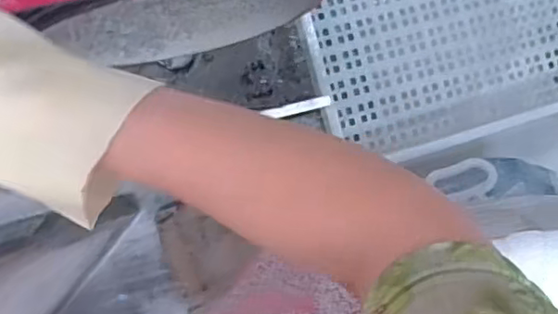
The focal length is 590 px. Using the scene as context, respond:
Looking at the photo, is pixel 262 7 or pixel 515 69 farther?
pixel 515 69

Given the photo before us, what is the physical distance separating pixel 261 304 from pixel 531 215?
0.320m

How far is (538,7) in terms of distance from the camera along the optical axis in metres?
0.981

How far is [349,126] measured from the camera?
3.245 feet

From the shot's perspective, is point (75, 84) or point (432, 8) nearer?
point (75, 84)

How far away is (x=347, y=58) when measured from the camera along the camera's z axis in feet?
3.261

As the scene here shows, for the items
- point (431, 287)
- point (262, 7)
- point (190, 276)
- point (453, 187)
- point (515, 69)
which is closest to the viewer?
point (431, 287)

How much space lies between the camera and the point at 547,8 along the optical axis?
3.221 ft

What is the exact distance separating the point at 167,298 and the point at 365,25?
2.099 feet

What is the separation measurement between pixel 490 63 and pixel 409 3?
18.0 centimetres

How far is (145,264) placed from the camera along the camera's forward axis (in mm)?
1188

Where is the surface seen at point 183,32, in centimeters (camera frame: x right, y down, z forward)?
(-10.9, -14.6, 70.2)

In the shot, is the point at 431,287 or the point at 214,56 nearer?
the point at 431,287

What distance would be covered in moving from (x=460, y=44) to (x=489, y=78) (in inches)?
3.15

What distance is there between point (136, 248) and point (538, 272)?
0.818 meters

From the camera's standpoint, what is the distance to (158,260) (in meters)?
1.191

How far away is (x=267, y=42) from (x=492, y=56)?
453mm

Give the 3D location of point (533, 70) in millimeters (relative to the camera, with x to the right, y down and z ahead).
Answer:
(452, -152, 984)

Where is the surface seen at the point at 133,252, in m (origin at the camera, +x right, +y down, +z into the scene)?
(-0.267, 0.176, 1.183)

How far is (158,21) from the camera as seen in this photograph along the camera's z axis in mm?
696

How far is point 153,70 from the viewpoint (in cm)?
121.2

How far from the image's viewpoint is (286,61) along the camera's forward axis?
119.5cm

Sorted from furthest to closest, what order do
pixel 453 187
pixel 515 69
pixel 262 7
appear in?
1. pixel 515 69
2. pixel 453 187
3. pixel 262 7
